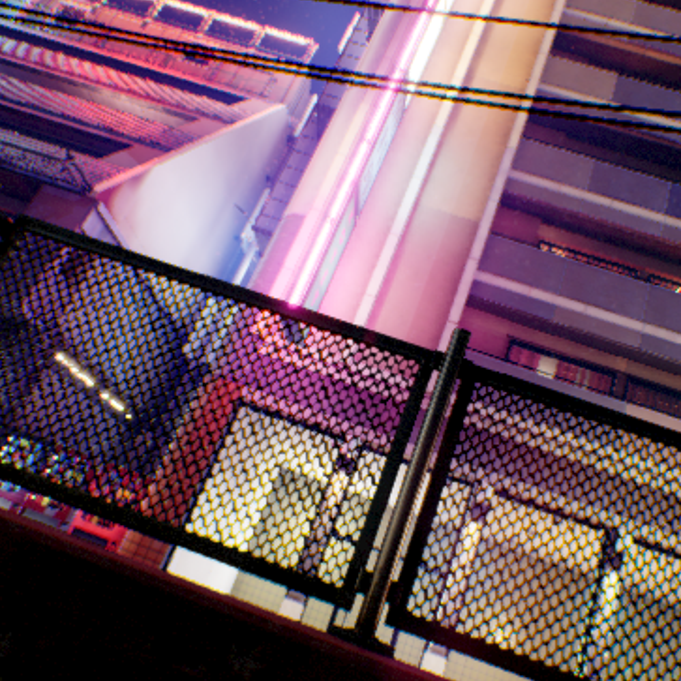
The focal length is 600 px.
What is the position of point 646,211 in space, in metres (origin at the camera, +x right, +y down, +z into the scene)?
(7.64, -3.20, 14.58)

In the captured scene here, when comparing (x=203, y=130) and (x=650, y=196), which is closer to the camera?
(x=650, y=196)

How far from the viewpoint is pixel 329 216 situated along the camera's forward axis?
1292 cm

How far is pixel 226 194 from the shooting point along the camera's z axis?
2067 cm

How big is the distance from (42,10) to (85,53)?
4.43 metres

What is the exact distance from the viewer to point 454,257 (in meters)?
14.4

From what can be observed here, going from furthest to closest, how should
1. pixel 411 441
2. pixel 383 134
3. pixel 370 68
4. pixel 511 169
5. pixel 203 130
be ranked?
1. pixel 203 130
2. pixel 370 68
3. pixel 511 169
4. pixel 383 134
5. pixel 411 441

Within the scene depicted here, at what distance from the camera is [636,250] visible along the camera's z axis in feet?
51.5

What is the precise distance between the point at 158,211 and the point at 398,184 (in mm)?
6637

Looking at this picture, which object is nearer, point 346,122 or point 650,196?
point 650,196

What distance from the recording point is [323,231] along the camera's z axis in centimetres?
1277

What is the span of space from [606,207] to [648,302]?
8.97ft

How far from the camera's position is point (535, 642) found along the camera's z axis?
57.3ft

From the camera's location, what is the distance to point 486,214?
14.5 metres

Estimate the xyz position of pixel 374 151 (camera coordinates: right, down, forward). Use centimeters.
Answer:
(80, -427, 1379)

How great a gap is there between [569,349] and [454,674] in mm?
10280

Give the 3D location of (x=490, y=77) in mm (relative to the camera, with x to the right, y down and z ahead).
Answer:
(4205, -7254, 16706)

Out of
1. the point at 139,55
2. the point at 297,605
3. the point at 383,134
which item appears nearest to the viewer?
the point at 297,605

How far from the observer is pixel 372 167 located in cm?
1417

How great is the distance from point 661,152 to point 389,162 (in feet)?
25.8

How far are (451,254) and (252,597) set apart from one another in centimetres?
1196

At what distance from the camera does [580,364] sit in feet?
47.8
